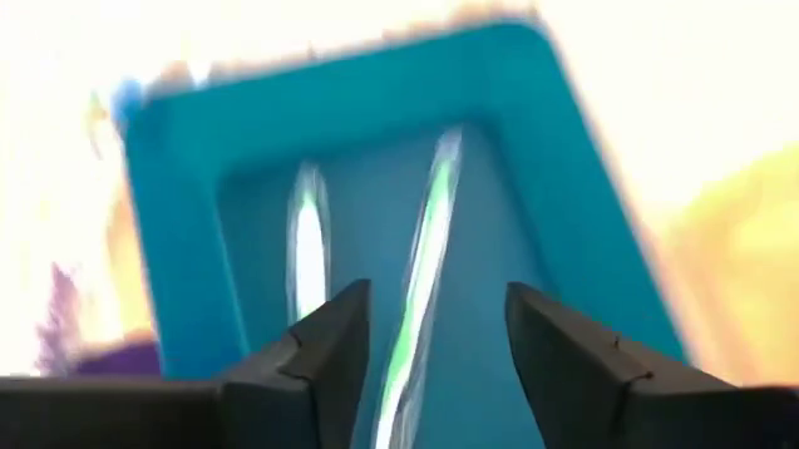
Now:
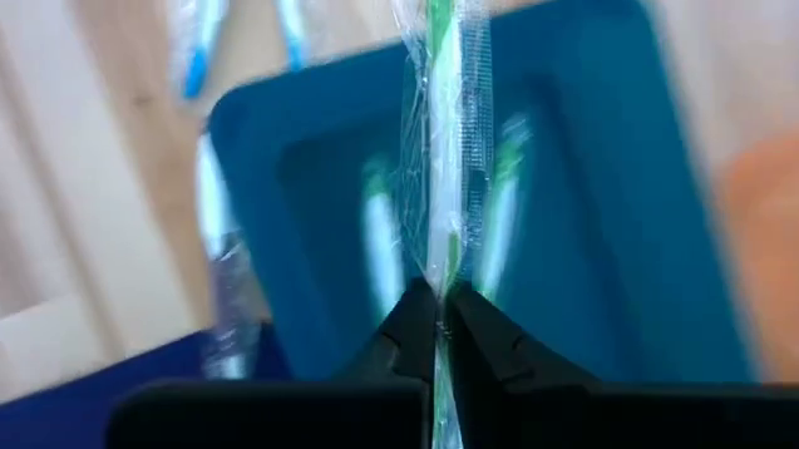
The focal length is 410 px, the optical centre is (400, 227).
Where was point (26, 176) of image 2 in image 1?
out of view
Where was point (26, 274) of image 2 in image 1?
out of view
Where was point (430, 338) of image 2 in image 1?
on the gripper
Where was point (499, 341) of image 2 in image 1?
on the gripper
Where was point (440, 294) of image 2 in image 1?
on the gripper
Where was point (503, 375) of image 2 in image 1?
on the gripper
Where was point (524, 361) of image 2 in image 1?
on the gripper
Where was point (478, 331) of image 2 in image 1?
on the gripper
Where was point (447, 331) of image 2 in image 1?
on the gripper
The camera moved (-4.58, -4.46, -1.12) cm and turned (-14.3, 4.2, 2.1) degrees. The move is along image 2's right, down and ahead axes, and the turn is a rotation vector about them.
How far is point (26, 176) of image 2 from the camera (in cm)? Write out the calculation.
In image 1: out of view, so can't triangulate
Depth by eye ≈ 19.3 cm
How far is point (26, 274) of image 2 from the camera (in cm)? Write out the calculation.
In image 1: out of view, so can't triangulate
Depth by eye ≈ 19.3 cm
